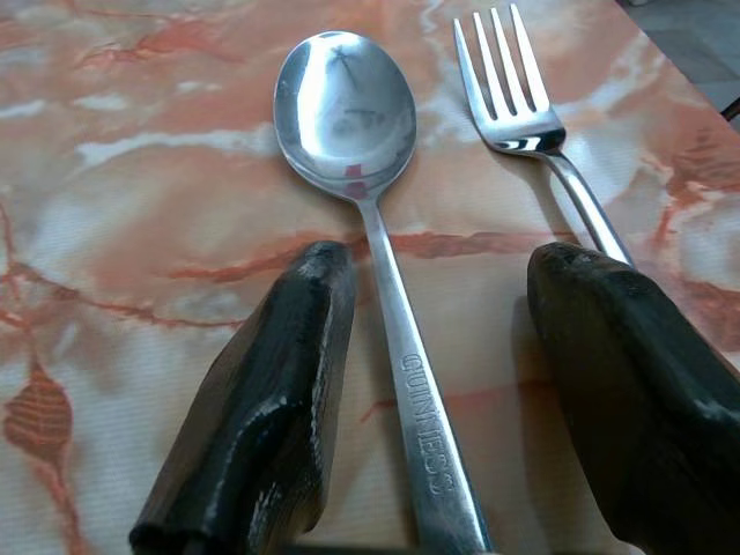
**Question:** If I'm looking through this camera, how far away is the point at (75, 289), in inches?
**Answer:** 4.6

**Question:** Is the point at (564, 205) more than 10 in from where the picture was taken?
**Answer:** nope

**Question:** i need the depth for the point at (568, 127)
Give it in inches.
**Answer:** 5.3

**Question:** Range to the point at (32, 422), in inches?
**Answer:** 3.8

